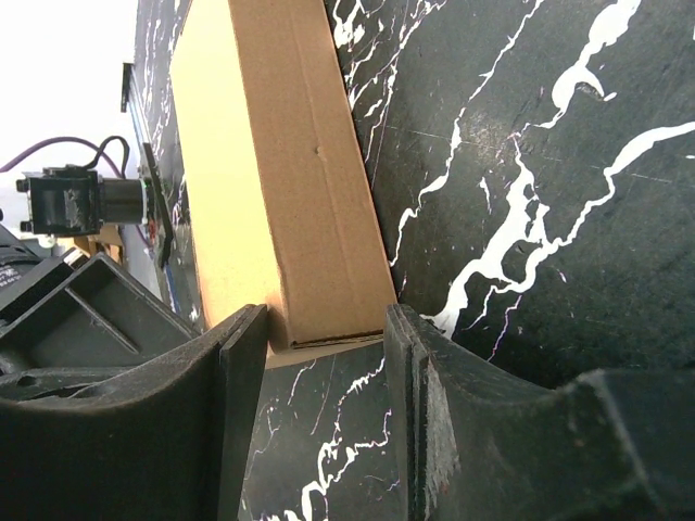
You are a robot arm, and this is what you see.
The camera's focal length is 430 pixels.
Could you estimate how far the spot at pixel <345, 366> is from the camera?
205 millimeters
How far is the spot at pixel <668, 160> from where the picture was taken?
93 millimeters
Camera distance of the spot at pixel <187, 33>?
217 millimeters
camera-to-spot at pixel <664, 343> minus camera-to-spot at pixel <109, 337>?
-109 millimeters
